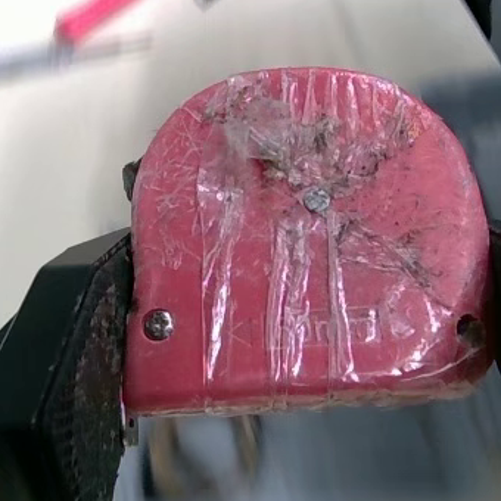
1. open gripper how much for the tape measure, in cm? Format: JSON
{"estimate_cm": 5.5}
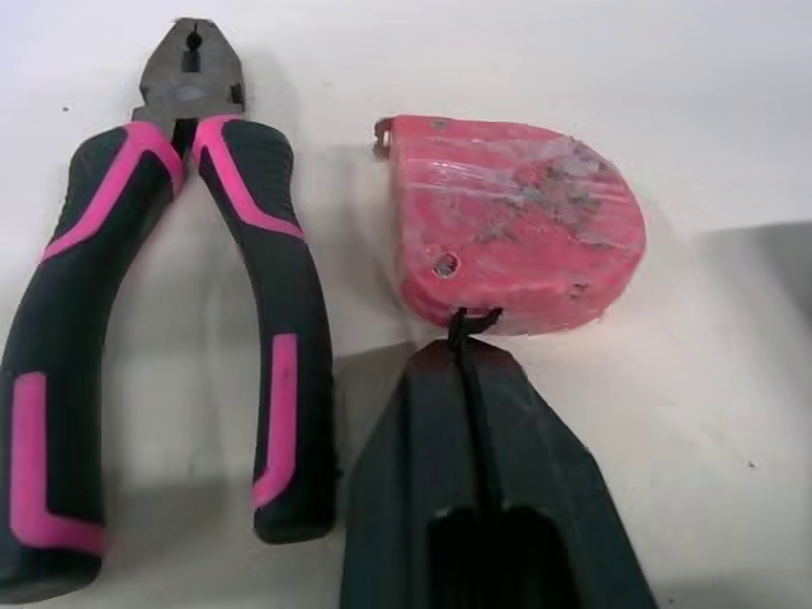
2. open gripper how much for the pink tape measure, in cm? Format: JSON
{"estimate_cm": 5.5}
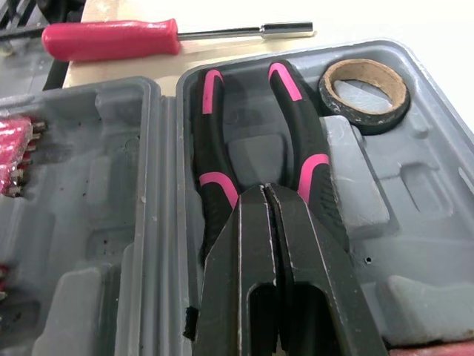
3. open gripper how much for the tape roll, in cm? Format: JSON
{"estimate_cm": 4.2}
